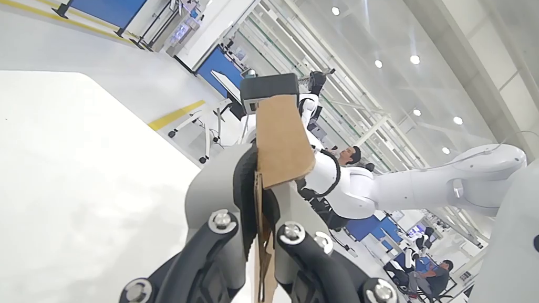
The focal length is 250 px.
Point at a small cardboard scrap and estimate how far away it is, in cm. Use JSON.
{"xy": [286, 158], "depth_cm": 11.3}
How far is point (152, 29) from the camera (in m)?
4.319
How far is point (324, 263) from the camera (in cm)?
7.7
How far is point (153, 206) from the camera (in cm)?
45.6
